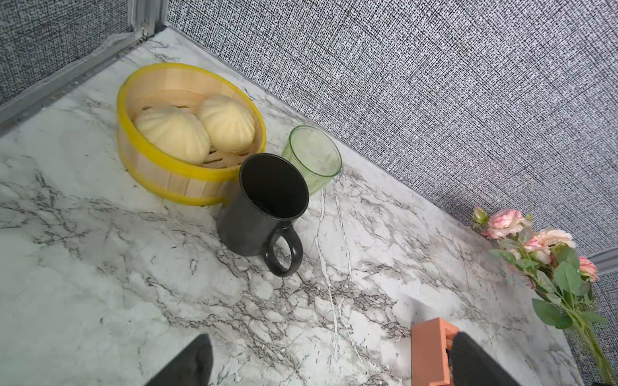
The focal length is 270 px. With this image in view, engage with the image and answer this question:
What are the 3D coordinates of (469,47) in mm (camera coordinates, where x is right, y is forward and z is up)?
(281, 449, 238)

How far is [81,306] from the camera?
240 mm

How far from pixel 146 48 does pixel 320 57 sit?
0.28 metres

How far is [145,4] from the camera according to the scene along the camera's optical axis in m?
0.46

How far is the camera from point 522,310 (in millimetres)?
602

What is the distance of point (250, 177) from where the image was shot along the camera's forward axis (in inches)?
12.17

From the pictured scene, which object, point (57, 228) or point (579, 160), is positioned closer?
point (57, 228)

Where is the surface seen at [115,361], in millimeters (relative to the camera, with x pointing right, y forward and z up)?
(-160, 233, -131)

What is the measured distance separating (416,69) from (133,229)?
0.50 m

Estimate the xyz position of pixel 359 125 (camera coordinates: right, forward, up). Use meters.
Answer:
(0.114, 0.576, 0.136)

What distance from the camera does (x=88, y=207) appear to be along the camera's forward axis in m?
0.28

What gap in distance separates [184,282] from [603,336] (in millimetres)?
987

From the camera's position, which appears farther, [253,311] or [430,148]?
[430,148]

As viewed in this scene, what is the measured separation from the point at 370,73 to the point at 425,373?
18.66 inches

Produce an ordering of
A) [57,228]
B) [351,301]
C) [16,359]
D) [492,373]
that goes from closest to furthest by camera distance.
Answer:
[492,373] < [16,359] < [57,228] < [351,301]

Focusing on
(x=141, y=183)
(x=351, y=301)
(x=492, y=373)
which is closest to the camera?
(x=492, y=373)

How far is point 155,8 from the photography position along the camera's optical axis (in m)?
0.47

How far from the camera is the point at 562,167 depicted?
1.808 ft

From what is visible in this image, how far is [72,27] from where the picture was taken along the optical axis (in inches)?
15.03

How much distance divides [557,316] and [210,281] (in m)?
0.53

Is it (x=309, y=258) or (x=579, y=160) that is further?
(x=579, y=160)

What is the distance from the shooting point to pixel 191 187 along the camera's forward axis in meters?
0.30

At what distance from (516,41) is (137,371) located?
0.66m
